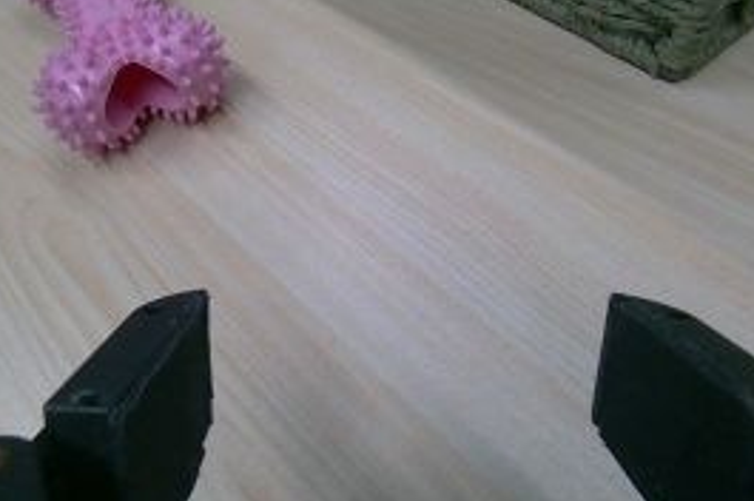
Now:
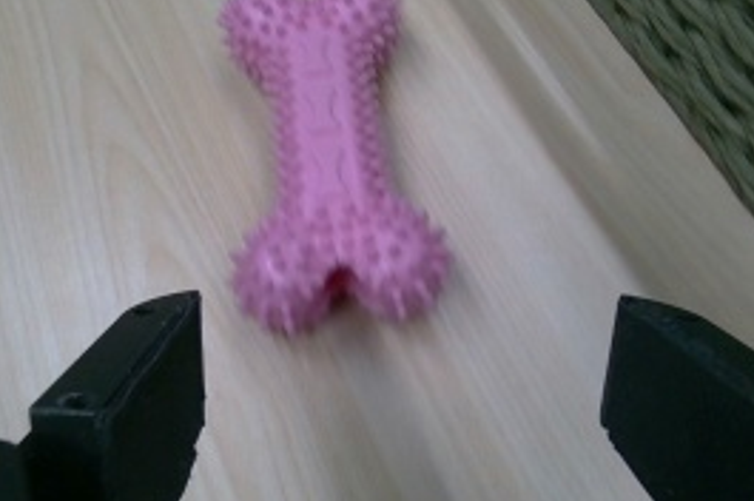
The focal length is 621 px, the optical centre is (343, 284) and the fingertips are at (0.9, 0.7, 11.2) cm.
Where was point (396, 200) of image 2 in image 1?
[166, 9]
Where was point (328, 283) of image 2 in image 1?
[123, 85]
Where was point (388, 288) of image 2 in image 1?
[177, 75]
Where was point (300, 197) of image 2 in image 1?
[83, 29]
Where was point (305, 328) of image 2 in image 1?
[119, 143]
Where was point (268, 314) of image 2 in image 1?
[81, 133]
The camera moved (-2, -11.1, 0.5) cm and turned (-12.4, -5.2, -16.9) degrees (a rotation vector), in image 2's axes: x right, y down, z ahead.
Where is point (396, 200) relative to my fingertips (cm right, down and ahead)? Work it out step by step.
Match in image 1: (166, 9)
Lens distortion: small
With the camera's turn undone = (166, 9) rotated by (12.4, 5.2, 16.9) degrees = (323, -202)
Parallax in y = -202 - 200 = -402 px
Pixels from centre = -202 - 284 = -486 px
Depth = (focal length × move down - pixels from centre × move ahead) / parallax = (621 × (-11.1) - (-486) × 0.5) / (-402) = (-6893.1 - (-243)) / (-402) = -6650.1 / (-402) = 16.5 cm
Right of the camera = (x - centre x) × depth / focal length = (396 - 343) × 16.5 / 621 = 1.4 cm
Down from the camera = (y - centre y) × depth / focal length = (200 - 284) × 16.5 / 621 = -2.2 cm
Offset = (right, down, depth) - fingertips = (1.4, -2.2, 16.5) - (0.9, 0.7, 11.2) = (0.5, -2.9, 5.3) cm
Would the fingertips close on that exact spot? no
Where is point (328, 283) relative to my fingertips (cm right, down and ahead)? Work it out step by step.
Match in image 1: (123, 85)
Lens distortion: small
With the camera's turn undone = (123, 85) rotated by (12.4, 5.2, 16.9) degrees = (257, -122)
Parallax in y = -122 - 283 = -405 px
Pixels from centre = -122 - 284 = -406 px
Depth = (focal length × move down - pixels from centre × move ahead) / parallax = (621 × (-11.1) - (-406) × 0.5) / (-405) = (-6893.1 - (-203)) / (-405) = -6690.1 / (-405) = 16.5 cm
Right of the camera = (x - centre x) × depth / focal length = (328 - 343) × 16.5 / 621 = -0.4 cm
Down from the camera = (y - centre y) × depth / focal length = (283 - 284) × 16.5 / 621 = 0.0 cm
Offset = (right, down, depth) - fingertips = (-0.4, 0.0, 16.5) - (0.9, 0.7, 11.2) = (-1.3, -0.7, 5.3) cm
Would the fingertips close on that exact spot? no
